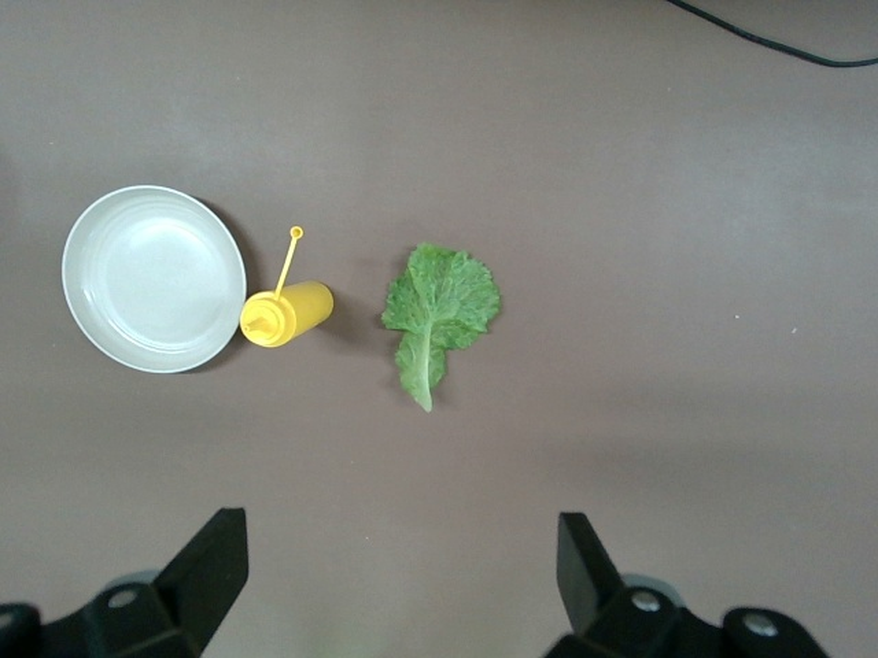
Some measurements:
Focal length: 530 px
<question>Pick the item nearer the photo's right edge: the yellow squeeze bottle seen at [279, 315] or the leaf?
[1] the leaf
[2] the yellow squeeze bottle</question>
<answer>[1] the leaf</answer>
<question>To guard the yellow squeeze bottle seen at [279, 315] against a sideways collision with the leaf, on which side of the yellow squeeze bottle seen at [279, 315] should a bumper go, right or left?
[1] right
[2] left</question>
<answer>[1] right</answer>
